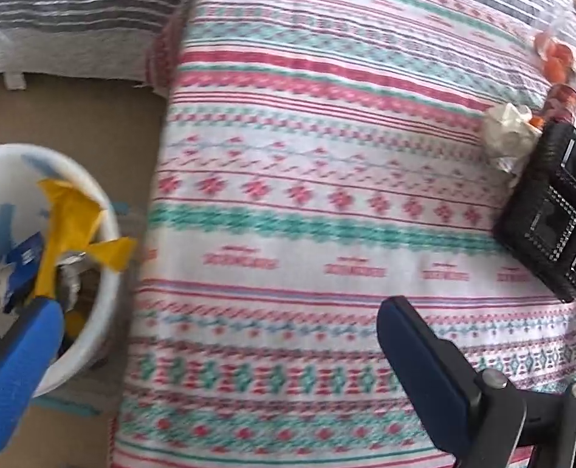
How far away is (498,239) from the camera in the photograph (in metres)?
0.265

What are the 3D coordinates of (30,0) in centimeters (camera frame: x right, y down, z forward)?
(-37.2, -34.6, 37.7)

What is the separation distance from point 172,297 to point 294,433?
4.03 inches

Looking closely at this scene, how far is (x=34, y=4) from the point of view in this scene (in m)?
0.385

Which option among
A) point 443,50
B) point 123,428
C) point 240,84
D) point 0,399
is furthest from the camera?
point 443,50

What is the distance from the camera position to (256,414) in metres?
0.182

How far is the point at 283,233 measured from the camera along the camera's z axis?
0.746 feet

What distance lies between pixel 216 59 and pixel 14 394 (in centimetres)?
28.0

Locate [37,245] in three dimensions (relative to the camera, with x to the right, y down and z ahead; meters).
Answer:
(-0.228, 0.015, 0.290)

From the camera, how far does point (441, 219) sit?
0.260 metres

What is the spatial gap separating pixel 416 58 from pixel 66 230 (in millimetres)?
347

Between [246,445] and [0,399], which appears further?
[246,445]

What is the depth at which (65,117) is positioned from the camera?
0.567m

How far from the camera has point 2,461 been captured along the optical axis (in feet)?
1.132

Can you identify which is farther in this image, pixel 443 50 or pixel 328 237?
pixel 443 50

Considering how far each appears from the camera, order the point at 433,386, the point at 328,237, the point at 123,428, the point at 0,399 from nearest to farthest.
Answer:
the point at 0,399
the point at 433,386
the point at 123,428
the point at 328,237

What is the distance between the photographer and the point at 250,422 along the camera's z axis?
0.180 metres

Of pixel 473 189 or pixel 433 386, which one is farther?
pixel 473 189

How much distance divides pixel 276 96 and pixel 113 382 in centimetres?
31.2

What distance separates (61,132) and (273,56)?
0.472 m

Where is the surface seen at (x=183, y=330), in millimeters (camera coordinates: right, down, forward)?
(-55, 54, 194)

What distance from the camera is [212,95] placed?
0.858ft

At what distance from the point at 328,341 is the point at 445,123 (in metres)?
0.217
